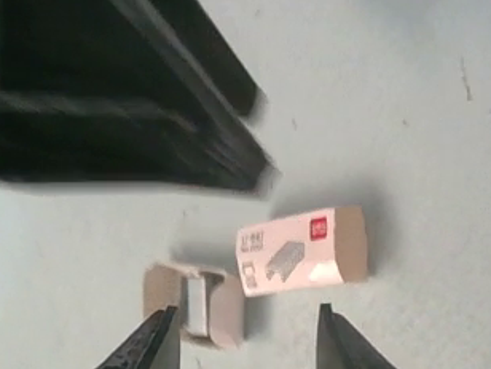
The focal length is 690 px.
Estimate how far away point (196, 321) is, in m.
0.32
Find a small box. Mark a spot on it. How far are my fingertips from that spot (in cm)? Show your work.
Where the fingertips would meet: at (245, 324), depth ≈ 14.9 cm
Small box: at (300, 253), depth ≈ 26.9 cm
Forward = object depth - fingertip depth = 26.9 - 14.9 = 12.0 cm
Right of the fingertips ≈ 2.0 cm
Down from the fingertips ≈ -1.4 cm
Distance = √(forward² + right² + down²) = √(12.0² + 2.0² + (-1.4)²) = 12.2 cm
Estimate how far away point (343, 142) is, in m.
0.28
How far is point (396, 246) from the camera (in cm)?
25.9
